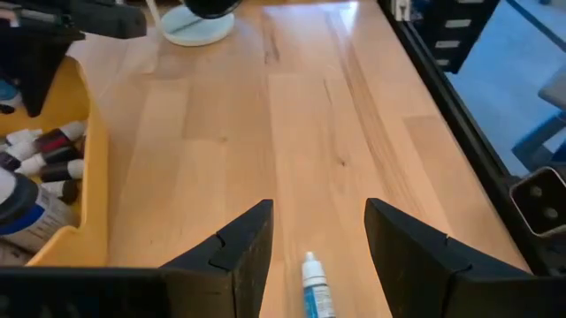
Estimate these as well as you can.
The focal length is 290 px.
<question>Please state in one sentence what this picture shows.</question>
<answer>The picture shows a view from a gripper over a light wooden table, with a small white and blue tube-shaped item near its dark jaws and a yellow container of assorted items on the left.</answer>
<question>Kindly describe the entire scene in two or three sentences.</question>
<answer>A light wooden tabletop fills most of the view, and two dark gripper jaws at the bottom are on either side of a slim white and blue item. On the left is a yellow container holding several small bottles or tubes, with dark mechanical parts above it. A black rail runs along the right side of the table, with a bluish-grey floor beyond it.</answer>
<question>Along the viewing direction, how far away is point (x=309, y=119)?</question>
<answer>319 mm.</answer>
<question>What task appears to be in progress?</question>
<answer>The gripper appears to be positioned to pick up a small item from the table.</answer>
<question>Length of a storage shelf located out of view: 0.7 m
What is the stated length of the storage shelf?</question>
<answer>The stated length of the storage shelf is 0.7 m.</answer>
